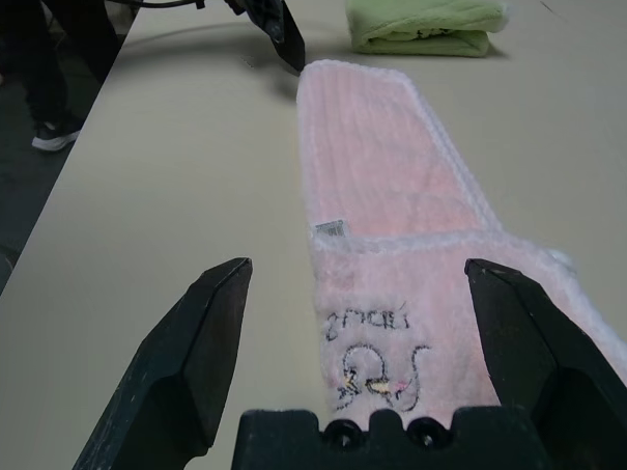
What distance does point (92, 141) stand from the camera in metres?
0.30

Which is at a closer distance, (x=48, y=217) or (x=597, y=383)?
(x=597, y=383)

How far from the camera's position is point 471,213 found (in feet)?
0.85

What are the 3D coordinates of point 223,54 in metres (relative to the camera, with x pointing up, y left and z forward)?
(0.190, 0.095, 0.426)

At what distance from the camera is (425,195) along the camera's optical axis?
0.881 ft

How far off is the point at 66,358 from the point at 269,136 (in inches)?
8.21

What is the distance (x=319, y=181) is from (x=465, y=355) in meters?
0.15

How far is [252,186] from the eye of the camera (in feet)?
0.92

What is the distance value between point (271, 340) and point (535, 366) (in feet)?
0.45

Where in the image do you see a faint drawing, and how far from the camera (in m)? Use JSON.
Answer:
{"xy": [377, 362], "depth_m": 0.177}

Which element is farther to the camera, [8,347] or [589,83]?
[589,83]

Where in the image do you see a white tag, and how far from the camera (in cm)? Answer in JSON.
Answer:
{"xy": [331, 231], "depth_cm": 23.1}

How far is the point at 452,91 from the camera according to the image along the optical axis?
0.40m

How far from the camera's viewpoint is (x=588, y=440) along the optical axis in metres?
0.07

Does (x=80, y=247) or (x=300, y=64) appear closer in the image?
(x=80, y=247)

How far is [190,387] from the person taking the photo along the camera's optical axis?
77 mm

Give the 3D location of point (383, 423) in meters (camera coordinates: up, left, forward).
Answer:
(-0.029, -0.011, 0.063)

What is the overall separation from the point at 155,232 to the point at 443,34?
0.41 m

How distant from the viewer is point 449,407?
0.17 metres
